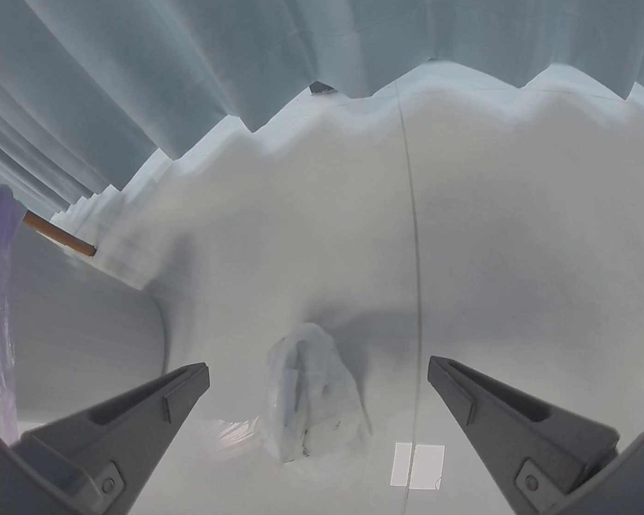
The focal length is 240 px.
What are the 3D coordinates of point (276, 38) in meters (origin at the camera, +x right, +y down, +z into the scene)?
(-0.062, -0.298, 0.251)

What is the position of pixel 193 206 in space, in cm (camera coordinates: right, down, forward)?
(-20.8, -8.2, 35.3)

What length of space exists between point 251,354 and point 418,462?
16.6 centimetres

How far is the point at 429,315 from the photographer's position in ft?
0.586

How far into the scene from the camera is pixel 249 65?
252mm

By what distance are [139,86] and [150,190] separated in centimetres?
23.3

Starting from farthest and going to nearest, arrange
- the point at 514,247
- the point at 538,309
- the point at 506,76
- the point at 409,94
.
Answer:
the point at 409,94 → the point at 506,76 → the point at 514,247 → the point at 538,309

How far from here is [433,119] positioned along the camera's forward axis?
272mm

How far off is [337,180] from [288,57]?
21.0 cm

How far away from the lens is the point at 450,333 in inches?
6.59

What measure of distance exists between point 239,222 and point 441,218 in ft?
0.774

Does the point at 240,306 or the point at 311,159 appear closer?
the point at 240,306

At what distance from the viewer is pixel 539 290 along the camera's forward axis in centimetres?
15.3

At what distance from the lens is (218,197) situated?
1.111 ft

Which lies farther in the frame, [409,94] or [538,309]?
[409,94]

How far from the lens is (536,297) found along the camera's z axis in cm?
15.2

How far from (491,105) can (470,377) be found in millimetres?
361

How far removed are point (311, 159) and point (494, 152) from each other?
0.747ft

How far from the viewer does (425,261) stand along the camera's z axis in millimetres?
200

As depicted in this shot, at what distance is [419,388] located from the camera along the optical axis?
0.158 meters

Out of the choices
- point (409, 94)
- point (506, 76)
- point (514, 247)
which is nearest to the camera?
point (514, 247)

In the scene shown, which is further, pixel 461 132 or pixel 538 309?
pixel 461 132

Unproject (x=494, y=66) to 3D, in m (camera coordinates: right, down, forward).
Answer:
(0.220, -0.239, 0.209)
